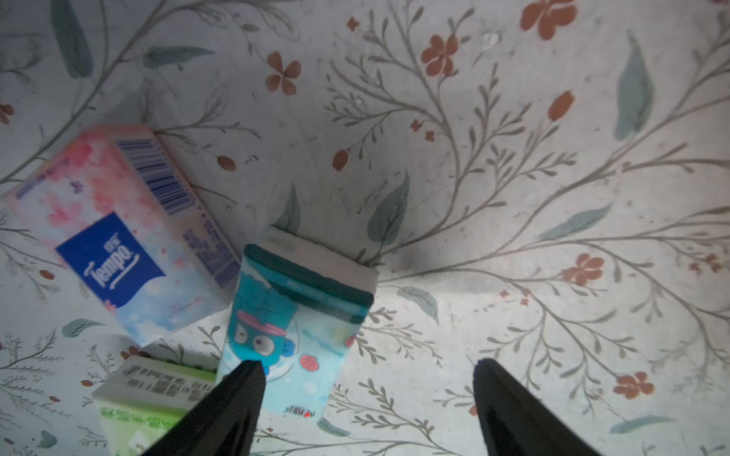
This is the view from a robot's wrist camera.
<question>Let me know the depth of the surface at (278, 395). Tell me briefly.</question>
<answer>About 4.4 inches from the camera.</answer>
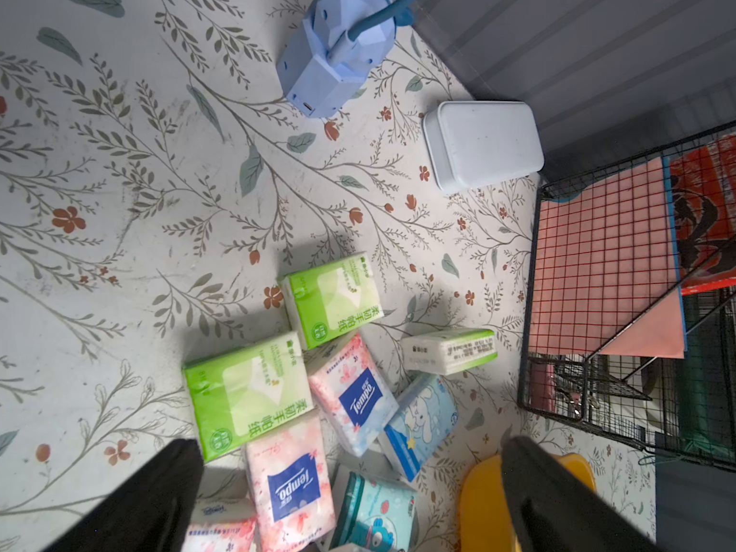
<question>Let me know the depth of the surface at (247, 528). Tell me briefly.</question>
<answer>About 7.4 inches from the camera.</answer>
